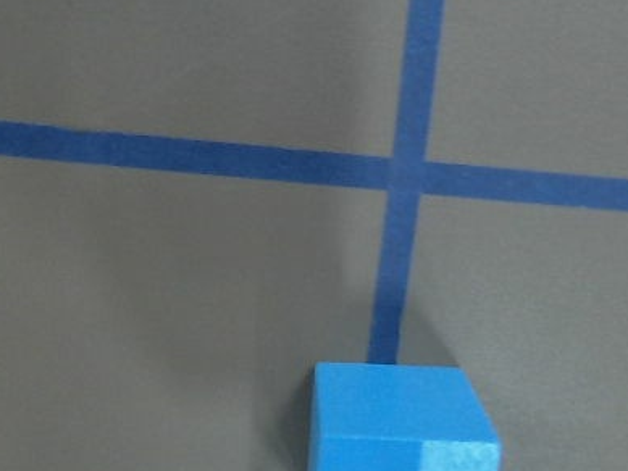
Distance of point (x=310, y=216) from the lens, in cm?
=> 22.8 cm.
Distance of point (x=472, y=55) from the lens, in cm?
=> 21.8 cm.
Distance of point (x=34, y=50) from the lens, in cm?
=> 21.6 cm.
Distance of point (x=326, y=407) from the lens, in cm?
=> 20.7 cm.
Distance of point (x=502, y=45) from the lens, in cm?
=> 21.8 cm.
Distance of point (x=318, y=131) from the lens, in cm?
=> 22.3 cm.
